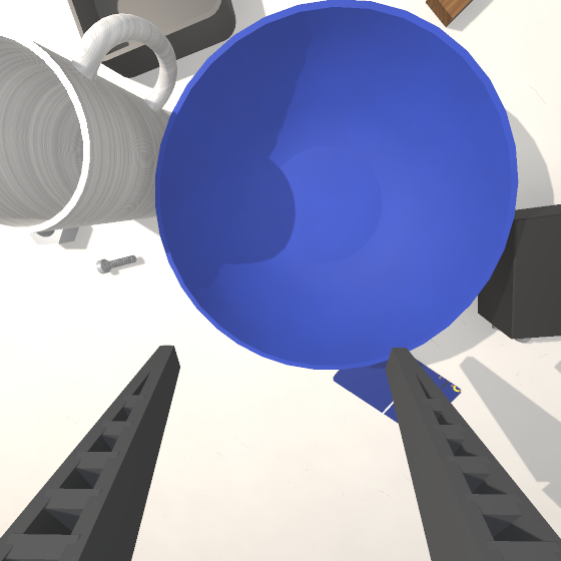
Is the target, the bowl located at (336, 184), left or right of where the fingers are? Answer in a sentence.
Compared with the jaws, the bowl located at (336, 184) is off to the right.

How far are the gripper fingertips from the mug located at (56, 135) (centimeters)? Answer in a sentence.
Measured from the fingertips, the mug located at (56, 135) is 22.4 cm away.

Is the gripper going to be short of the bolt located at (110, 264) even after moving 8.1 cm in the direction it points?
yes

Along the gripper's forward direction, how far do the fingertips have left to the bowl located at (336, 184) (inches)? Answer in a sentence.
The forward offset of the bowl located at (336, 184) from the gripper's fingertips along the approach axis is 6.3 in.

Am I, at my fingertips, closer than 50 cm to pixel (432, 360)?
yes

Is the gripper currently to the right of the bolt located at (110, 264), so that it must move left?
yes

